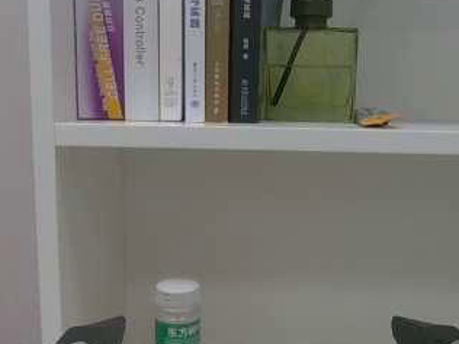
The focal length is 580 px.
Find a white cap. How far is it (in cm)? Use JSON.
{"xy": [177, 293], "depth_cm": 49.8}
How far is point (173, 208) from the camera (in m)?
0.710
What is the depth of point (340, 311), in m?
0.725
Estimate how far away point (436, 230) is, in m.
0.702
